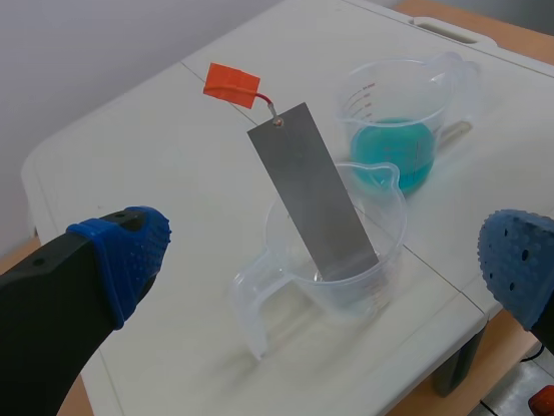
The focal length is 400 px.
* **farther item, the surface at (550,123) vs the surface at (116,380):** The surface at (550,123)
* **distance between the surface at (116,380) and the surface at (418,56):** 46.7 centimetres
* **the surface at (206,252) z-depth:** 36.9 centimetres
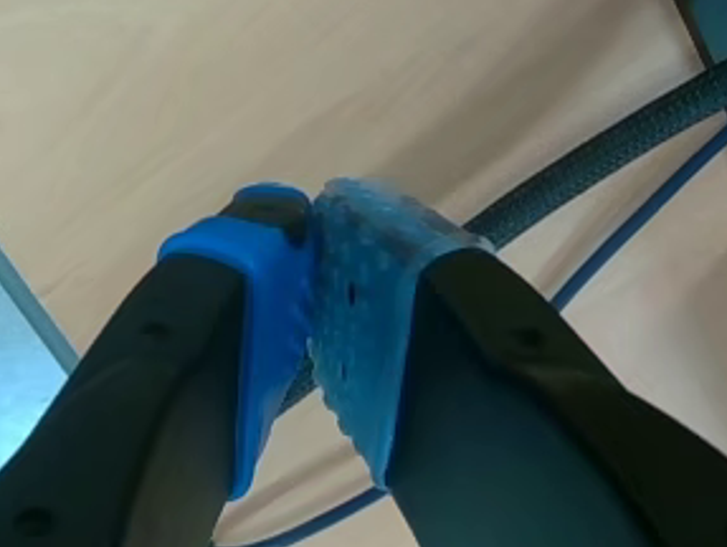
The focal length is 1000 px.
* **farther item, the surface at (46,487) vs the surface at (188,100):** The surface at (188,100)
* **distance between the surface at (46,487) and the surface at (512,512):** 4.1 centimetres
* **the surface at (145,46) z-depth:** 31.2 centimetres
